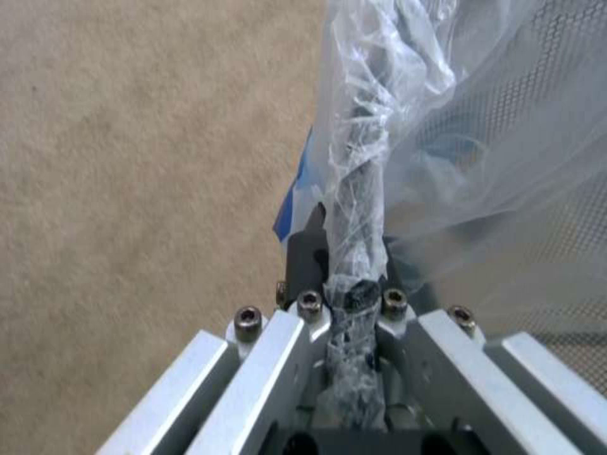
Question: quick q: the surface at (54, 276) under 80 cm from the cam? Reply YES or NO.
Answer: YES

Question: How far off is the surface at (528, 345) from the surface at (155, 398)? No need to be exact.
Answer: 0.09 m

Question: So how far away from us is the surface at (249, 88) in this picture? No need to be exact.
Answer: 0.61 m

